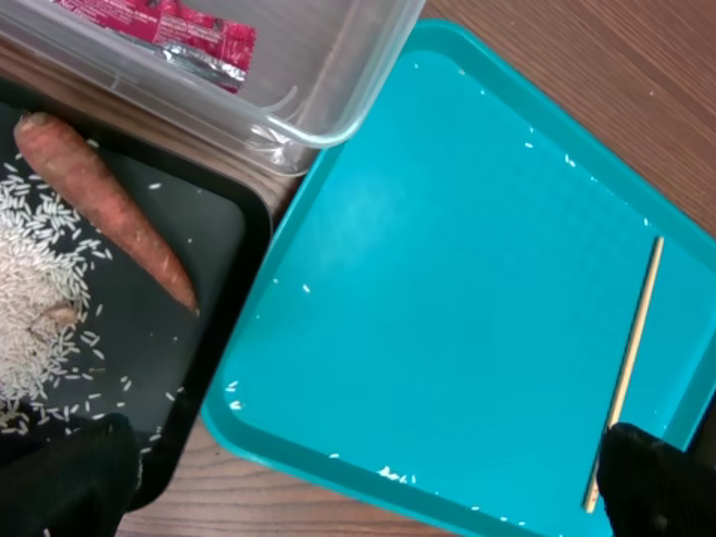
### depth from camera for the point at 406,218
Roughly 32.4 centimeters.

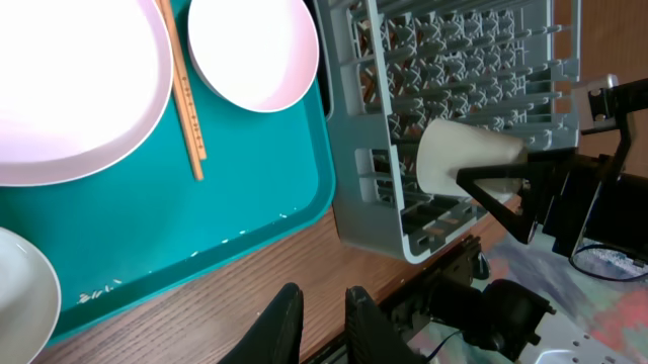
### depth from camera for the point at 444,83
Roughly 47.5 centimeters.

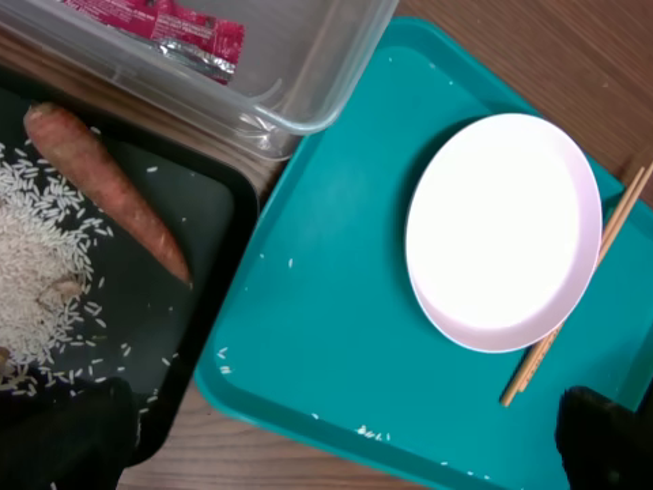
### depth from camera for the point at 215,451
Roughly 31.5 centimeters.

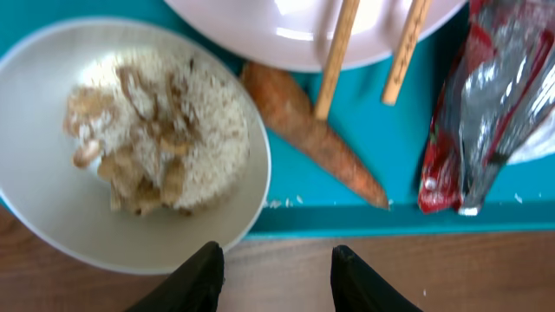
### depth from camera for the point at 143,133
Roughly 14.2 centimeters.

